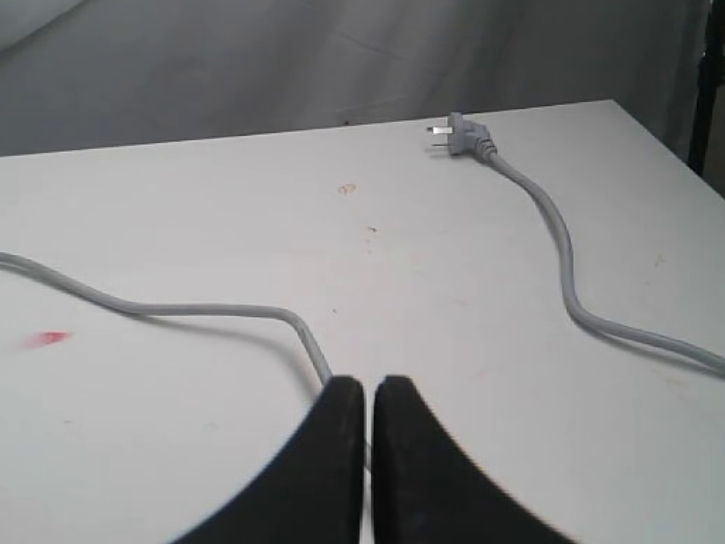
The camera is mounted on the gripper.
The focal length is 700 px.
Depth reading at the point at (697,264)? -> about 45.9 centimeters
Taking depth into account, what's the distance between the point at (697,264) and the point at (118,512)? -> about 37.5 centimeters
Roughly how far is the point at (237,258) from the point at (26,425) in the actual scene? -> about 17.6 centimeters
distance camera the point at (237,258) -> about 49.4 centimeters
